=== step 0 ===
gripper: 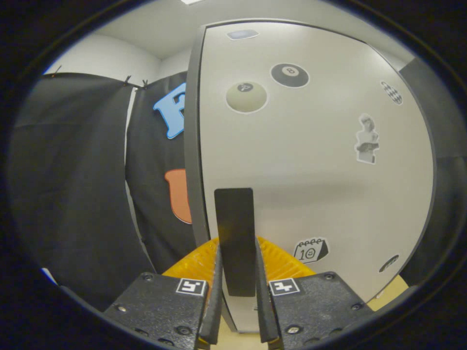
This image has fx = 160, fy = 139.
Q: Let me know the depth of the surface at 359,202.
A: From the lens, the surface at 359,202 is about 132 millimetres away.
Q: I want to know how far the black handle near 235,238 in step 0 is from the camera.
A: The black handle near 235,238 in step 0 appears at a camera distance of 126 millimetres.
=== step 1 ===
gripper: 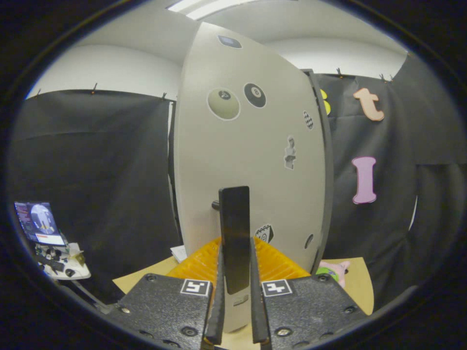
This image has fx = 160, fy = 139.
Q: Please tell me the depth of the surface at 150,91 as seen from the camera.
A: Along the camera's viewing axis, the surface at 150,91 is 1323 millimetres out.
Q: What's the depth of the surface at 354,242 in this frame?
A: The camera is separated from the surface at 354,242 by 732 millimetres.
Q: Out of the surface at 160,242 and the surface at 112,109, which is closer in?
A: In the comparison between the surface at 160,242 and the surface at 112,109, the closer to the camera is the surface at 112,109.
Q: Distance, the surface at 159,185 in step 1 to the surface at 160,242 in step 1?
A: distance from the surface at 159,185 in step 1 to the surface at 160,242 in step 1 is roughly 559 millimetres
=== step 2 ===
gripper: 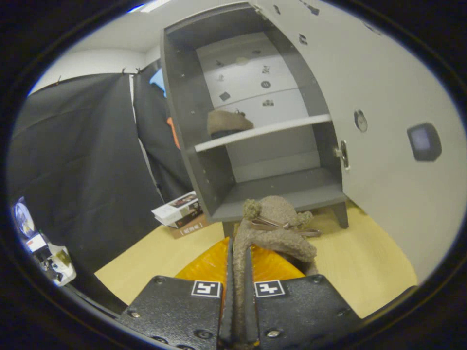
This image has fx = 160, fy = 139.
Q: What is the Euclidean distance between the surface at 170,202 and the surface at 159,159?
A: Measured in 3D, the distance from the surface at 170,202 to the surface at 159,159 is 480 millimetres.
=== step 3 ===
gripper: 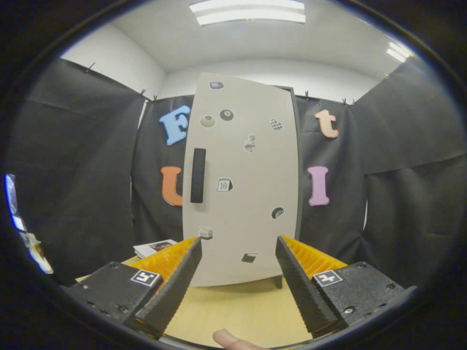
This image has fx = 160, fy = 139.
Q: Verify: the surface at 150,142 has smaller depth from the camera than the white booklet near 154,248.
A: no
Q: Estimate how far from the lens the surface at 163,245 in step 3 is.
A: From the look of it, the surface at 163,245 in step 3 is 736 millimetres from the camera.
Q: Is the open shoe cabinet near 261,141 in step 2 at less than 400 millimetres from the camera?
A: no
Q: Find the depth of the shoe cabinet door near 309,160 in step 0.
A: The shoe cabinet door near 309,160 in step 0 sits 144 millimetres from the camera.
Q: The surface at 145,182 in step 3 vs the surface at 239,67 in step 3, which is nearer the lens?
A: Of the surface at 145,182 in step 3 and the surface at 239,67 in step 3, nearest the camera position is the surface at 145,182 in step 3.
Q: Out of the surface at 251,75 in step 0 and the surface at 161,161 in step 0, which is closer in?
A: Between the surface at 251,75 in step 0 and the surface at 161,161 in step 0, the one that comes first in depth is the surface at 251,75 in step 0.
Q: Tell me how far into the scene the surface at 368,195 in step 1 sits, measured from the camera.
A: The depth at the surface at 368,195 in step 1 is 695 millimetres.
